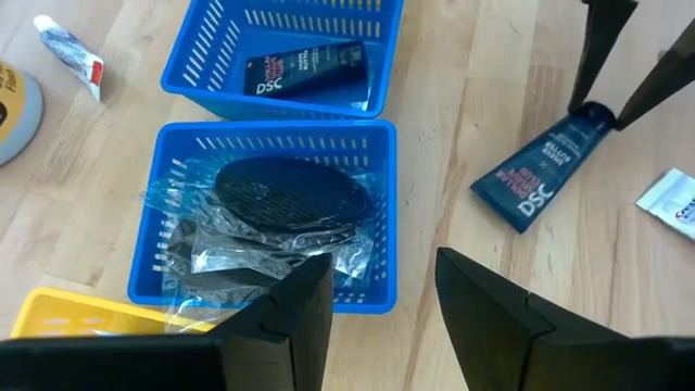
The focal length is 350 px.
Input: Distance the end effector must still advance to draw level with the toothpaste tube located at (83, 61)?
a. 214 mm
b. 139 mm
Output: a. 214 mm
Input: Which direction and how far sideways to align the fingertips with the toothpaste tube located at (83, 61)?
a. 234 mm right
b. 234 mm left
Output: b. 234 mm left
Input: In image terms, is the dark tube located at (519, 186) left of the end effector?
a. Yes
b. No
Output: b. No
Input: If we only count the gripper's forward direction, how far is the dark tube located at (519, 186) from the fingertips?
a. 67 mm
b. 131 mm
Output: b. 131 mm
